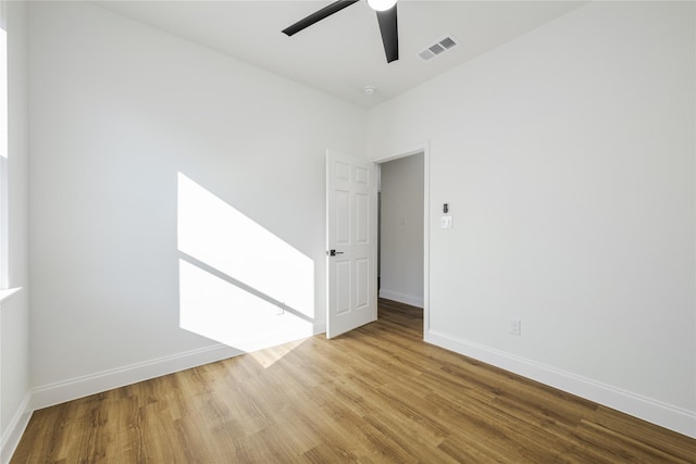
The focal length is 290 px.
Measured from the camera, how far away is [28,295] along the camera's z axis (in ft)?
6.22

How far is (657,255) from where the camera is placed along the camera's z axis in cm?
182

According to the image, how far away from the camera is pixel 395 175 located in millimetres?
4891

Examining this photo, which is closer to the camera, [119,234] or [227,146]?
[119,234]

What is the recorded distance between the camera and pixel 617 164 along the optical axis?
6.42 ft

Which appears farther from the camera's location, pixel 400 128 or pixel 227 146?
pixel 400 128

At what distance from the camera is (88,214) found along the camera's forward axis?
208cm

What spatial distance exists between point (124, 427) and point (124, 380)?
57 cm

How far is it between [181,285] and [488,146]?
302 centimetres

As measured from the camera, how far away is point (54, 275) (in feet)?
6.48

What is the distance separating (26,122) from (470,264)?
357cm

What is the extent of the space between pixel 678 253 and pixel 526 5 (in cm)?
195

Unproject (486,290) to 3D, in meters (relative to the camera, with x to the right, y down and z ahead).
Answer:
(1.29, 0.55, 2.65)

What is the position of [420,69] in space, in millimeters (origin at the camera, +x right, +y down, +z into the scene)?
(736, -1659, 2900)

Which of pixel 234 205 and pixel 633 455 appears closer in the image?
pixel 633 455

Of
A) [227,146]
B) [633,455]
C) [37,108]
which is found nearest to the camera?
[633,455]

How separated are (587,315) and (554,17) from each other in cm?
227

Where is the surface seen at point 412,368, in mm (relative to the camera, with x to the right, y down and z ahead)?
(565, 1197, 2490)

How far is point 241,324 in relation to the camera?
2785 mm

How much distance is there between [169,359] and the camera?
240 centimetres

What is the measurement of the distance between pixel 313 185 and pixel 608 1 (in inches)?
110

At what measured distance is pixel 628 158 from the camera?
1.91m

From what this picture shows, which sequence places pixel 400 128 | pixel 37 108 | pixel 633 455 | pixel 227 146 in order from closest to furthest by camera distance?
pixel 633 455
pixel 37 108
pixel 227 146
pixel 400 128
